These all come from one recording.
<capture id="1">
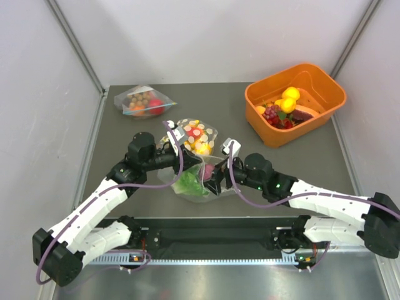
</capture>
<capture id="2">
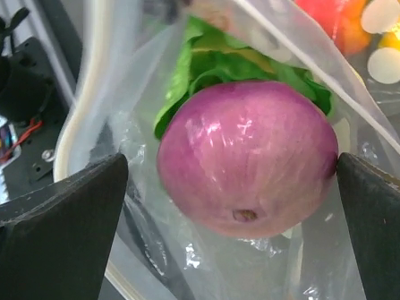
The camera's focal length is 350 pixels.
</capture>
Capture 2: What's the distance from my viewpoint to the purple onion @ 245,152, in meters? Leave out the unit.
0.125
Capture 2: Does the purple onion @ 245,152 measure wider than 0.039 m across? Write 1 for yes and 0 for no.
1
